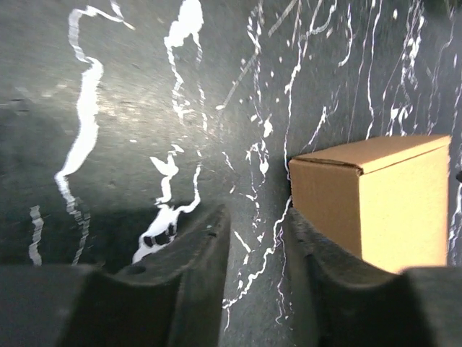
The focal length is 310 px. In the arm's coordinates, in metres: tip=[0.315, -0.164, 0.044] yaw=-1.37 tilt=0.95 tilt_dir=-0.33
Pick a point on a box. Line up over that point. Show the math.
Box: at (387, 194)
Going straight down, the gripper lands at: (228, 205)
Gap right in the picture: about 0.065 m
Gap up in the picture: about 0.006 m
Picture right, in the arm's axes = (cos(yaw), sin(yaw)) = (cos(-1.37), sin(-1.37)) = (0.199, -0.980)
Picture up, in the arm's axes = (-sin(yaw), cos(yaw)) = (0.980, 0.199)
Move = gap right * picture right + gap up * picture up = 0.065 * (0.199, -0.980) + 0.006 * (0.980, 0.199) = (0.019, -0.063) m
Goal = tip + move = (0.315, -0.164) + (0.019, -0.063) = (0.334, -0.227) m
Distance to move = sqrt(0.019^2 + (-0.063)^2) = 0.066 m
Lined up already (within 0.02 m)? 0.066 >= 0.02, so no
